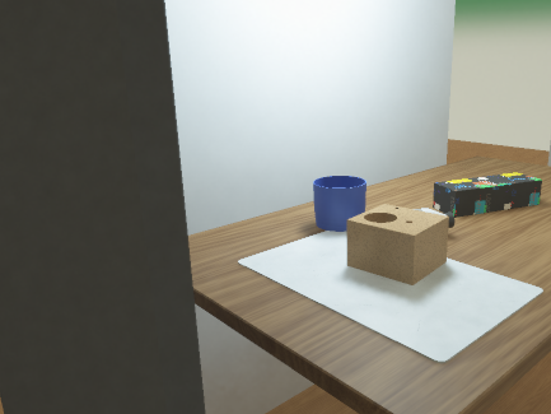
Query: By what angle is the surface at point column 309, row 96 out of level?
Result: 90 degrees
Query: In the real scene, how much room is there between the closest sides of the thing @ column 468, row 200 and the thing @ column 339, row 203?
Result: 18.6 centimeters
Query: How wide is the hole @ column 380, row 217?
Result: 5.4 centimeters
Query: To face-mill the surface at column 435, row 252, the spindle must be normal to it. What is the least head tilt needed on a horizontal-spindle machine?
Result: 0 degrees
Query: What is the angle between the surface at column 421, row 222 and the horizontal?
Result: 1 degree
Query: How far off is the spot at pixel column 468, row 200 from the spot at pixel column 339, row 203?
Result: 29.8 centimeters
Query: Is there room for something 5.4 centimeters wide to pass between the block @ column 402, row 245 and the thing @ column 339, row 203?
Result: yes
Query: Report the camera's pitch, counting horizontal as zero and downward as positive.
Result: 17 degrees
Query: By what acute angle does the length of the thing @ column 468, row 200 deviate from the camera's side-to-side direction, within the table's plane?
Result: 17 degrees
